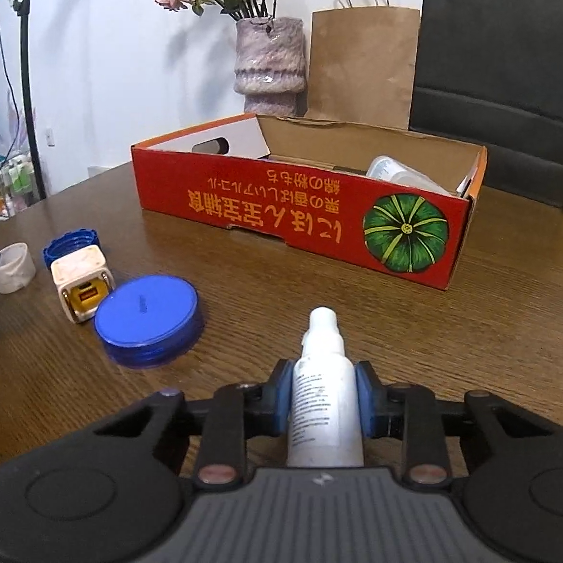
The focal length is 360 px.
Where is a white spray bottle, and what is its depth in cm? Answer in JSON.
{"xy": [324, 433], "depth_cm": 10.1}
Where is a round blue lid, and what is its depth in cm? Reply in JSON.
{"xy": [150, 320], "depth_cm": 18.3}
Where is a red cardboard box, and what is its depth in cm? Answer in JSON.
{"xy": [308, 193], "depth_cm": 25.5}
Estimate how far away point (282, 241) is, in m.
0.30
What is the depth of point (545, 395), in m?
0.17
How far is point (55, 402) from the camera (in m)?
0.15
